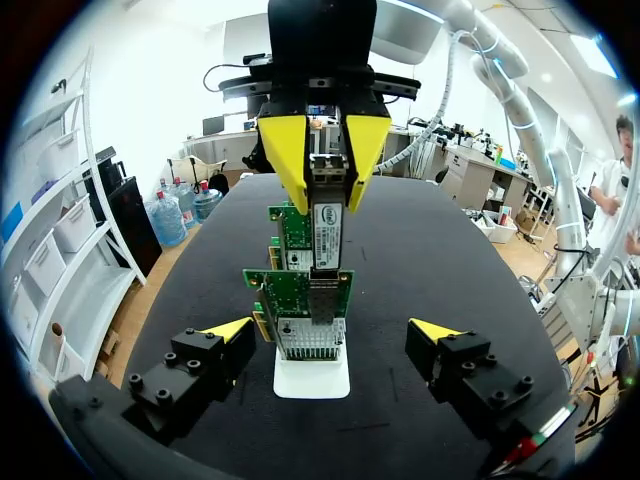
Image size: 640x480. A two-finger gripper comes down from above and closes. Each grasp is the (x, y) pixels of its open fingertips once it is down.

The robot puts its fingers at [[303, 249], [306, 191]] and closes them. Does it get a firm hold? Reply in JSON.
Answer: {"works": true}

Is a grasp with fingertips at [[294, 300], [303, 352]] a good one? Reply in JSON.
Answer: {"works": false, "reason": "finger_hits_object"}

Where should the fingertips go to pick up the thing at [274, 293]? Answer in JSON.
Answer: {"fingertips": [[298, 199], [303, 235]]}

